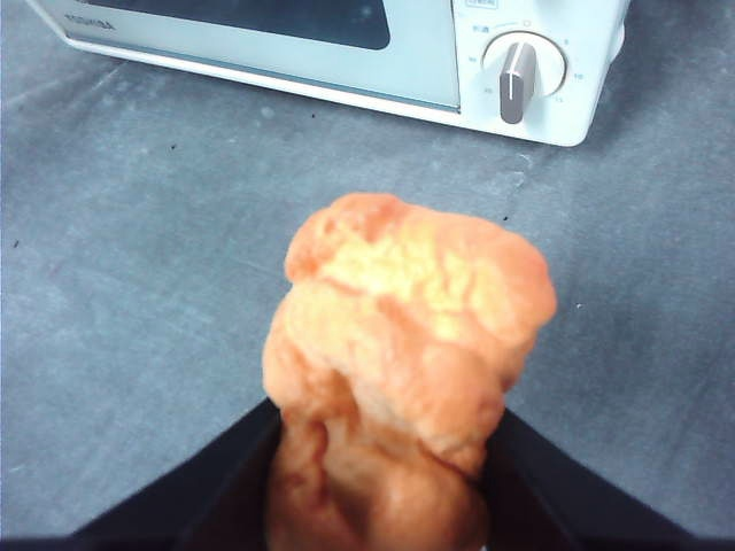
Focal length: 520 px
the bread at pixel (x=401, y=355) depth from viewpoint (m) = 0.084
depth order the point at (x=151, y=498) vs the point at (x=25, y=177) - farther = point at (x=25, y=177)
Euclidean distance the bread at pixel (x=401, y=355) to the point at (x=199, y=517) (m) = 0.037
farthest of the point at (x=199, y=517) and the point at (x=304, y=395) = point at (x=304, y=395)
depth to the point at (x=211, y=233) (m) = 0.327
depth at the point at (x=531, y=340) (m) = 0.093
estimated depth of the point at (x=349, y=529) (m) = 0.082
